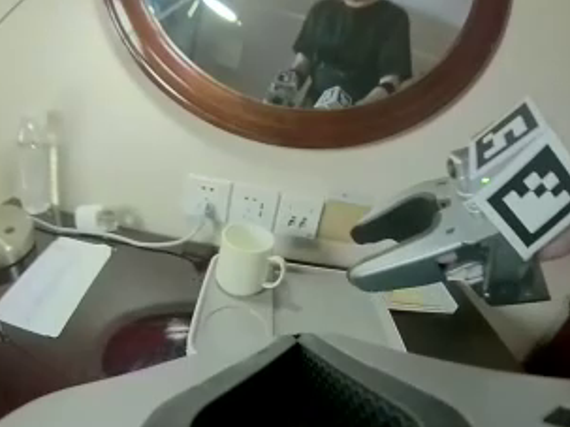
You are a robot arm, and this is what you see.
width across the white mug near (247, 247): 9.8 cm.
